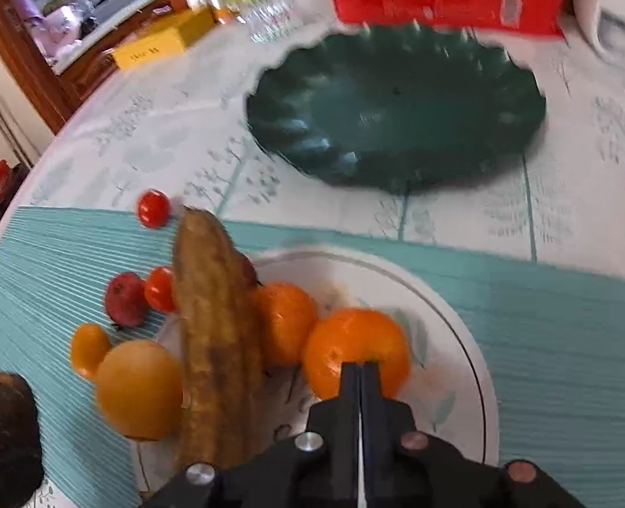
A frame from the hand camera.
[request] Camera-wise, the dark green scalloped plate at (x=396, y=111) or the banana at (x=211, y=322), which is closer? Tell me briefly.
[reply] The banana sits closer.
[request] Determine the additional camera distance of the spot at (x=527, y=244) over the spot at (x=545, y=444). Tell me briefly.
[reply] by 5.6 centimeters
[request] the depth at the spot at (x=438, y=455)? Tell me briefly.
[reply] The depth is 6.9 centimeters.
